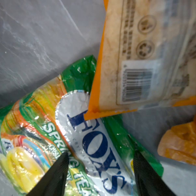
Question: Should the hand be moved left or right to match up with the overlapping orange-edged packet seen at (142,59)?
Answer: Right

